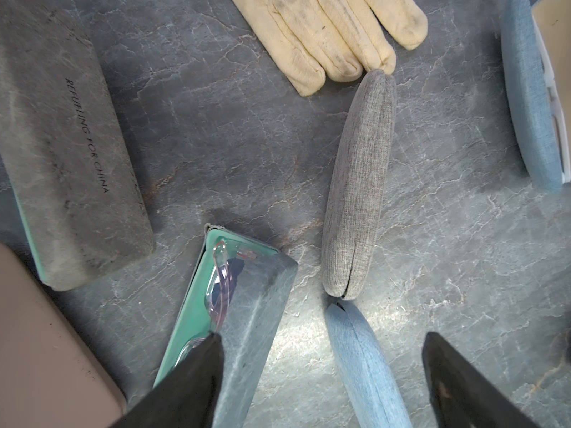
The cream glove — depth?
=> 8 inches
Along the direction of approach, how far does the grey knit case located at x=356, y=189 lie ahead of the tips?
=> 3 inches
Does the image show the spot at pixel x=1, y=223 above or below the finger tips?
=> above
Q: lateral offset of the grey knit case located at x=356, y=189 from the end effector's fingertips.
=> right: 1 inch
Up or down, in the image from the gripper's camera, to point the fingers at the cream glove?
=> up
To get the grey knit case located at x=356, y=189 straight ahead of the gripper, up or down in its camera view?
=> up
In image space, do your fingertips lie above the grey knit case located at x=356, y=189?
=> no
